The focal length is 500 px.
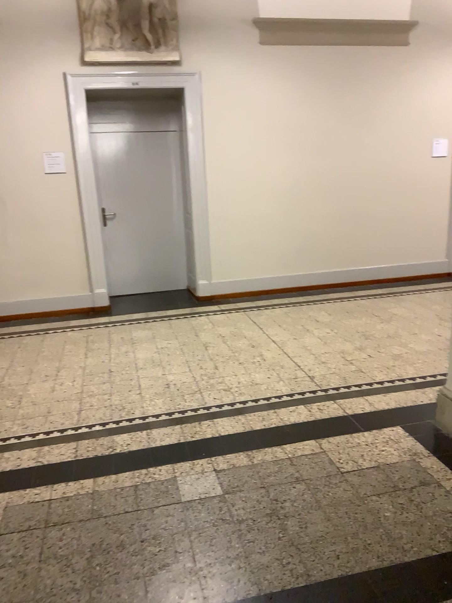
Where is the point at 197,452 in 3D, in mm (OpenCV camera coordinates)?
(-149, 862, 2740)

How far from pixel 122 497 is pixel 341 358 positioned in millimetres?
2186

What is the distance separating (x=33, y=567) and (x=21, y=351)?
280 cm

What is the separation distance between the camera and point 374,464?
2.56 m

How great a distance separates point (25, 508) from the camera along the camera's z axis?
2.32m

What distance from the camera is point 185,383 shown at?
3.64 metres

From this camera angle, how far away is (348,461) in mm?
2590

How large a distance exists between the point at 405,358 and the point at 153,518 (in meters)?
2.47

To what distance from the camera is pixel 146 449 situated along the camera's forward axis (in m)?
2.79

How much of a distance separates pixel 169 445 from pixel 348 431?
1.03 m

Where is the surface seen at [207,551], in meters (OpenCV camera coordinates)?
(-0.07, 1.03, 2.01)

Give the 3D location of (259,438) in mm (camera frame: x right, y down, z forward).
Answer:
(194, 819, 2863)

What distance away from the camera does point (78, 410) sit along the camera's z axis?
3314 mm

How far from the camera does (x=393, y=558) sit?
1.94 metres

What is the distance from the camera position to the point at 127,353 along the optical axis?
4324 mm

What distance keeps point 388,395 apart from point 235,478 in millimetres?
1324

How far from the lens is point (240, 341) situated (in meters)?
4.47

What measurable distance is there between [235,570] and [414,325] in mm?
3371
